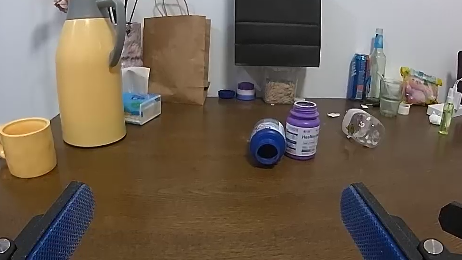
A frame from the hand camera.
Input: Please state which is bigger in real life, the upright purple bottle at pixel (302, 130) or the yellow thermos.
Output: The yellow thermos
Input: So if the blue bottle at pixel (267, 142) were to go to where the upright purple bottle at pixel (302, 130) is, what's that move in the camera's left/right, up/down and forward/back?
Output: Right 2.7 in, up 0.6 in, forward 1.2 in
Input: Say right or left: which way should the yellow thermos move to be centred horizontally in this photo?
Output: Right
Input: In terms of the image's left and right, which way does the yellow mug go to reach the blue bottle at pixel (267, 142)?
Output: Right
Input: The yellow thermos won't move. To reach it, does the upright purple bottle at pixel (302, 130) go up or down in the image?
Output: Up
